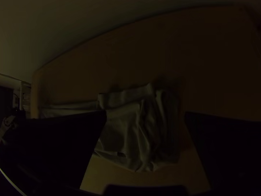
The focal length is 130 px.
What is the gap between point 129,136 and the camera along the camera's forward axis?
32.0cm

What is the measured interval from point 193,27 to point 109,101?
0.315 m

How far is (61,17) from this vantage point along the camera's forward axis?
31.3 cm

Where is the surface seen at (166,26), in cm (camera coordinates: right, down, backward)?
(10.1, -20.6, -30.3)

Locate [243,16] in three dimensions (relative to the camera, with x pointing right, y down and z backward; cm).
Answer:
(33.8, -24.0, -19.4)

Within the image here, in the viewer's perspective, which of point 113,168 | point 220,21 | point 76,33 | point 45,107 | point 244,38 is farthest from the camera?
point 45,107

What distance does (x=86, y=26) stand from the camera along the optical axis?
38.3cm

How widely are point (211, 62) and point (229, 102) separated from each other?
11.0 centimetres

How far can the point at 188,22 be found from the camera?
275 millimetres

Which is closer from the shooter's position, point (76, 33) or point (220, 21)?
point (220, 21)

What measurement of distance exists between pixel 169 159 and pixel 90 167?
0.920 feet

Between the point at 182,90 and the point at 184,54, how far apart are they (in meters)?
0.095

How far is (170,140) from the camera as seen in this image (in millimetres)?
277

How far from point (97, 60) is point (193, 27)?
315 millimetres

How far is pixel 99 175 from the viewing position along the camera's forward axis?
0.364 metres

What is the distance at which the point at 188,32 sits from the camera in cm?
27.6

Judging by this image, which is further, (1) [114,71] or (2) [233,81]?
(1) [114,71]

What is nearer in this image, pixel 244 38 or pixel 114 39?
pixel 244 38

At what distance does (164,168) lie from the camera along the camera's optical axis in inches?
10.97

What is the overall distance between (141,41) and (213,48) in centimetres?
20.5

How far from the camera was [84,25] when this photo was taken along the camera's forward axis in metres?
0.378

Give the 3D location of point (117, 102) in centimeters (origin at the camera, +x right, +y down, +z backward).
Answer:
(-3.8, 1.2, -34.4)

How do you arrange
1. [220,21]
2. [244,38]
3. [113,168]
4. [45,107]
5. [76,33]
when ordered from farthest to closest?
1. [45,107]
2. [76,33]
3. [113,168]
4. [220,21]
5. [244,38]
